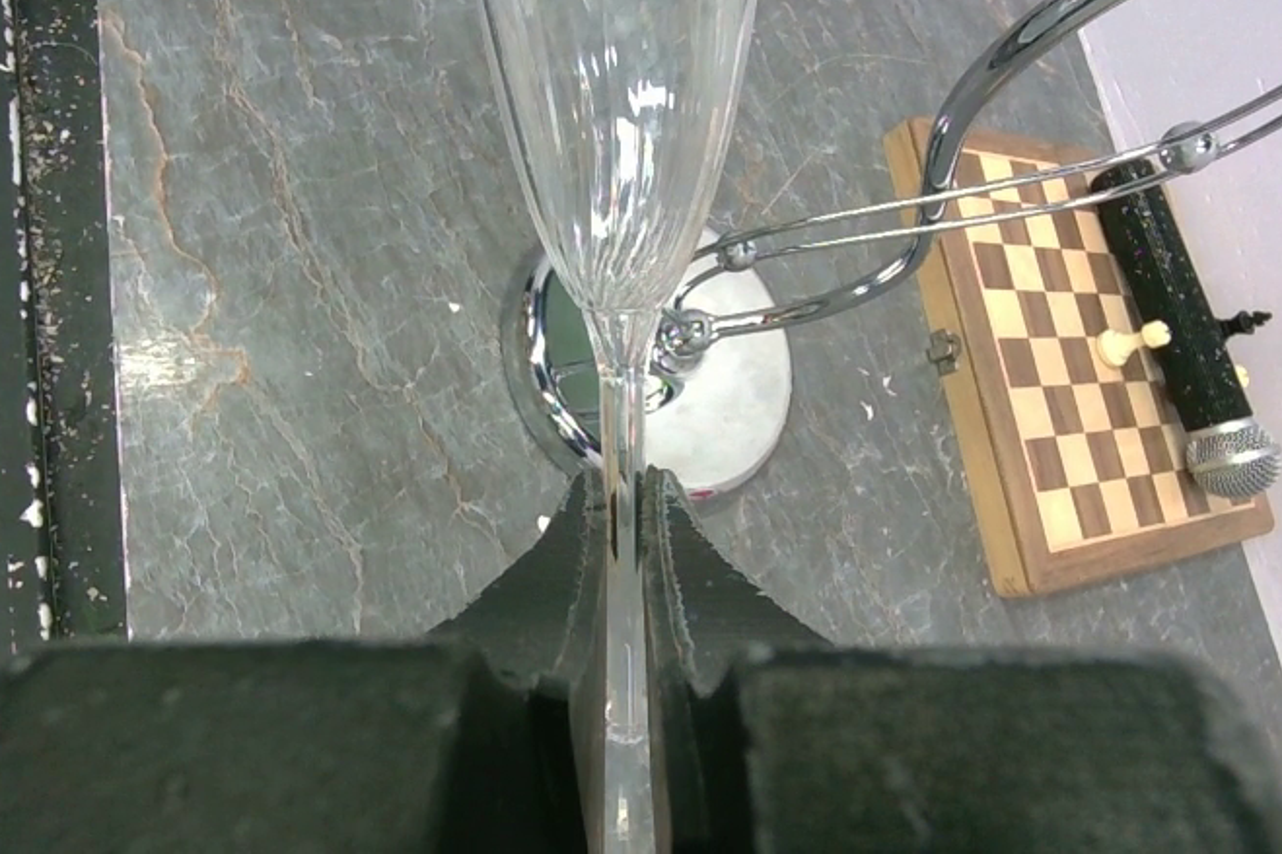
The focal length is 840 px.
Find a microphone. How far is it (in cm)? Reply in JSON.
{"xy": [1232, 454], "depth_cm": 52.2}
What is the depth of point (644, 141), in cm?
12.0
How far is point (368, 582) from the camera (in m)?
0.31
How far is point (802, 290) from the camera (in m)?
0.46
